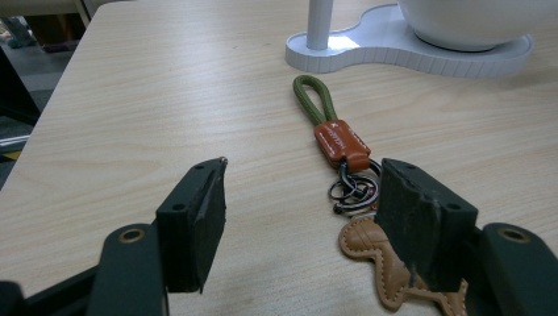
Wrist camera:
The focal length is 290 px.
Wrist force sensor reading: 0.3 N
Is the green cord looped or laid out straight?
The green cord is looped.
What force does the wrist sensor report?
The wrist sensor reports a force of 0.3 N.
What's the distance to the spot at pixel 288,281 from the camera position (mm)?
About 119 millimetres.
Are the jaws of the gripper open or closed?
The jaws are open.
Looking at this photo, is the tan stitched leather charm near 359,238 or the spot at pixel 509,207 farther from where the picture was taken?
The spot at pixel 509,207.
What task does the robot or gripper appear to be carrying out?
The gripper appears to be reaching for the keychain on the table.
